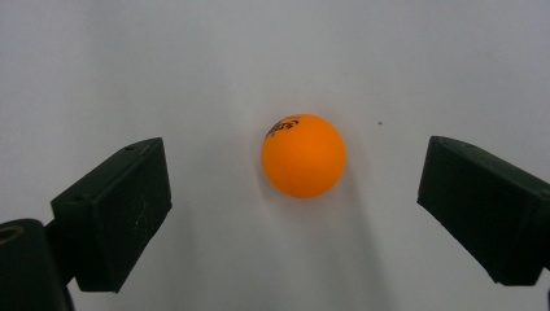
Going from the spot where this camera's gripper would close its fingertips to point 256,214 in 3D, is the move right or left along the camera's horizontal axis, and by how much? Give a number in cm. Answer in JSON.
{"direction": "left", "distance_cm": 1.8}

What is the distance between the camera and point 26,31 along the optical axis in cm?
16.9

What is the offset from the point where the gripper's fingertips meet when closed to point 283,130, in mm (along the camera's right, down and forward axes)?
(-5, -20, 10)

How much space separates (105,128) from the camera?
0.159m

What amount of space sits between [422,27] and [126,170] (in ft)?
0.571

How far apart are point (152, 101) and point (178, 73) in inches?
0.87

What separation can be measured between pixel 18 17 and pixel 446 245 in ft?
0.913

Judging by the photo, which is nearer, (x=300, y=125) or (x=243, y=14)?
(x=300, y=125)

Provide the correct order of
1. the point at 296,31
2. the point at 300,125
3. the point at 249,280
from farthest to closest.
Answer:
the point at 296,31 → the point at 249,280 → the point at 300,125

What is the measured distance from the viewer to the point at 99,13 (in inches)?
6.69

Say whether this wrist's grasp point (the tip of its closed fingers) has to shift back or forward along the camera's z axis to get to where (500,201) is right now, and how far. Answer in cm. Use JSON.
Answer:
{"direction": "back", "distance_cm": 4.5}

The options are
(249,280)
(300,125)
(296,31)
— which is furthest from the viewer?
(296,31)

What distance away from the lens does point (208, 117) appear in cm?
15.8

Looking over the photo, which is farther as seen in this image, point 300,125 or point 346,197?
point 346,197

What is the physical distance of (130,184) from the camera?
0.227 feet

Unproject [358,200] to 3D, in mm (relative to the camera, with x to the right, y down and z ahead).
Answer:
(45, 23, 149)

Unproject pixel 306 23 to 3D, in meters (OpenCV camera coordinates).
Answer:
(0.019, -0.078, 0.166)

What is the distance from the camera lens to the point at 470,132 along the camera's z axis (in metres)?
0.153

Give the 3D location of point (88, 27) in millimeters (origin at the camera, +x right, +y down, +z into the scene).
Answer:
(-112, -78, 169)

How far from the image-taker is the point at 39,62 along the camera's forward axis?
0.166m

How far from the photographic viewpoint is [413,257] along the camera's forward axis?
144mm

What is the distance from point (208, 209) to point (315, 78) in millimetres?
94

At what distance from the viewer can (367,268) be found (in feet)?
0.470

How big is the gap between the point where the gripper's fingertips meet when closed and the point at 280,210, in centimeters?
4.2

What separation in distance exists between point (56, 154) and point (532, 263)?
0.207 m

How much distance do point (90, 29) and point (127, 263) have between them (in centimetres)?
16.2
